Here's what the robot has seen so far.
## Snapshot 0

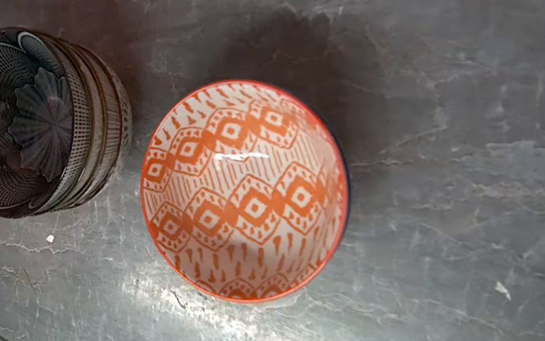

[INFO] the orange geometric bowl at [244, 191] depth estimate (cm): 32
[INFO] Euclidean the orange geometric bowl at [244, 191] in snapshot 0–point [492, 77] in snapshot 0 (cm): 14
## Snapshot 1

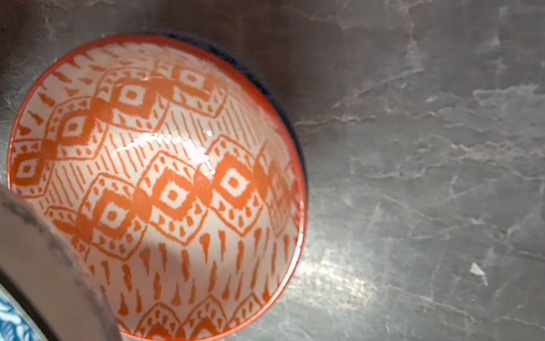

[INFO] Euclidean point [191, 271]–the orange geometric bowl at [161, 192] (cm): 4
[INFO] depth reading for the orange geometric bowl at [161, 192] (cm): 23
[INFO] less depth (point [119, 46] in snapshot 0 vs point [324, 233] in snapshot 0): point [324, 233] in snapshot 0
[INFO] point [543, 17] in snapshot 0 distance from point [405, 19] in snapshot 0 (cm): 6
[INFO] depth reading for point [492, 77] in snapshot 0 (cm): 31
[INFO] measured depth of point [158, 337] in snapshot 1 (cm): 19
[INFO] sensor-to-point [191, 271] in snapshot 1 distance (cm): 22
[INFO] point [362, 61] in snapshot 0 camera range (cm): 33
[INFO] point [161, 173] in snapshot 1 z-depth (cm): 22
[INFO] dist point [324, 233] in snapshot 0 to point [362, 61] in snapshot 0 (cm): 11
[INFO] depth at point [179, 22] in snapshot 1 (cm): 23
